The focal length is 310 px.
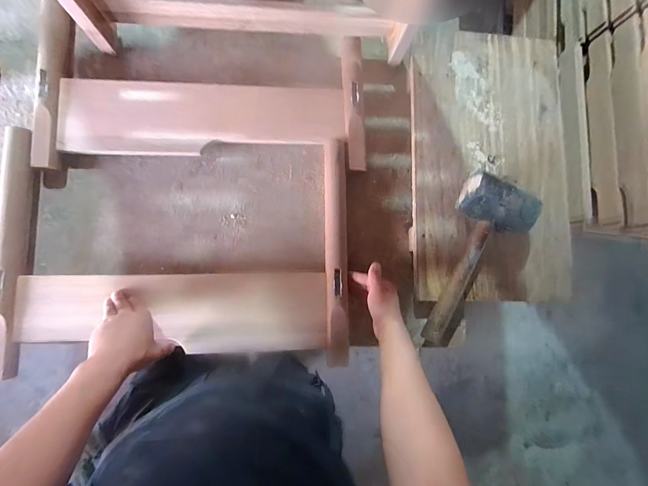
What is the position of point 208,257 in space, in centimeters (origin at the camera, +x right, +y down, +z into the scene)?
(-23.6, 3.0, 63.7)

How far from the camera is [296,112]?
66.3cm

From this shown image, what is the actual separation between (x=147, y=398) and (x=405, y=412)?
16.64 inches

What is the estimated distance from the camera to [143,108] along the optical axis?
0.610 metres

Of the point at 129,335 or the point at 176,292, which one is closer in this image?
the point at 129,335

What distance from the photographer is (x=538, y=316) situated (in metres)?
1.398

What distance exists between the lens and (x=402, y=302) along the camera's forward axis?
2.185ft

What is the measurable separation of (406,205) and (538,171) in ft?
0.962

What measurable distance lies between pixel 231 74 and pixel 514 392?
1611 mm

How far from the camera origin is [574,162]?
104.2cm

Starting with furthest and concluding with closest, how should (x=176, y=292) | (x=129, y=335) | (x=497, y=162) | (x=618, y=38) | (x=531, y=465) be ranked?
1. (x=531, y=465)
2. (x=618, y=38)
3. (x=497, y=162)
4. (x=176, y=292)
5. (x=129, y=335)

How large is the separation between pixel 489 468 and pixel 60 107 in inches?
74.33

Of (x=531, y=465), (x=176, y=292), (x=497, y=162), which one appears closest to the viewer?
(x=176, y=292)

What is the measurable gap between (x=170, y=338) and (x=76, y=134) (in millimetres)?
430

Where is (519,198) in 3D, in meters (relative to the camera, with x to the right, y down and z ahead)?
(0.354, -0.081, 0.564)

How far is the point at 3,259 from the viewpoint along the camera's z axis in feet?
1.821

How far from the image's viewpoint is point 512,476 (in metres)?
1.324

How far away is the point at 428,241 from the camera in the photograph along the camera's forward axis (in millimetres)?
639

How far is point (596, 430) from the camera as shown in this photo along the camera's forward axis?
1.390 meters

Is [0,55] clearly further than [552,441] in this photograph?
No

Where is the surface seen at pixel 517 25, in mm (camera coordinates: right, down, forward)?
(881, -991, 1415)

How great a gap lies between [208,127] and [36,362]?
129.2cm

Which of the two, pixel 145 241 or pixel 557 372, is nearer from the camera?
pixel 145 241
